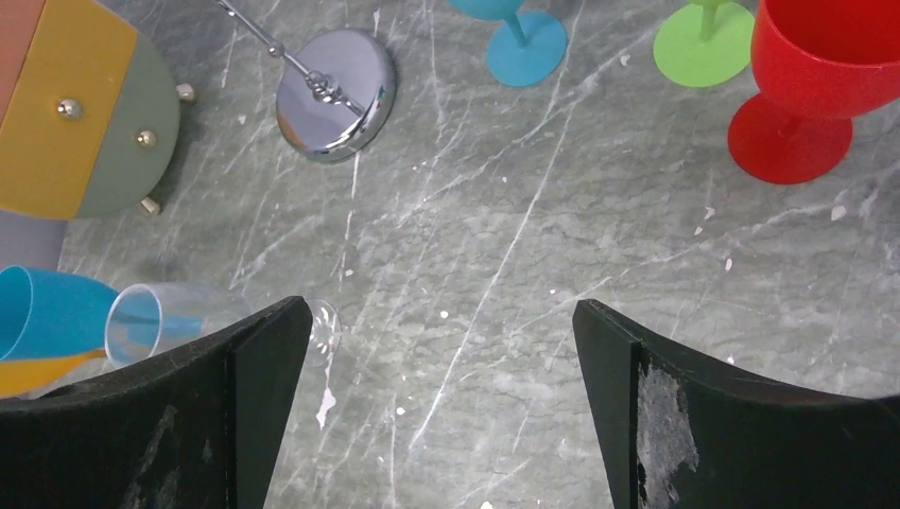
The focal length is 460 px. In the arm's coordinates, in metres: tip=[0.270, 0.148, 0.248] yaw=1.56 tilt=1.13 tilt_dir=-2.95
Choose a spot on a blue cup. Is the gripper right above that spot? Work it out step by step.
Blue cup: at (54, 302)
Spot straight below the gripper: (569, 336)
Error right in the picture ≈ -0.405 m
Error up in the picture ≈ 0.026 m
Picture right, in the arm's axes = (cos(yaw), sin(yaw)) = (cos(1.56), sin(1.56)) = (0.011, 1.000)
Picture up, in the arm's axes = (-sin(yaw), cos(yaw)) = (-1.000, 0.011)
Move = error right * picture right + error up * picture up = -0.405 * (0.011, 1.000) + 0.026 * (-1.000, 0.011) = (-0.030, -0.405) m
Target = tip + move = (0.270, 0.148) + (-0.030, -0.405) = (0.240, -0.257) m
Distance to move = sqrt((-0.030)^2 + (-0.405)^2) = 0.406 m
Lined up (within 0.02 m)? 0.406 >= 0.02, so no
